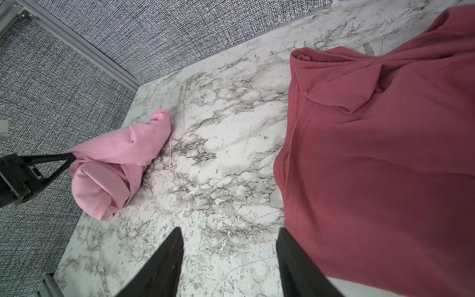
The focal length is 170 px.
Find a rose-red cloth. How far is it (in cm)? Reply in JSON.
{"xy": [375, 163], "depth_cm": 15.7}
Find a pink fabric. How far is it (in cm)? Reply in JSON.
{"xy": [114, 158], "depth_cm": 40.1}
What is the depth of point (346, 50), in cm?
27.0
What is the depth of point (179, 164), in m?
0.407
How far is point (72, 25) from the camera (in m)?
0.585
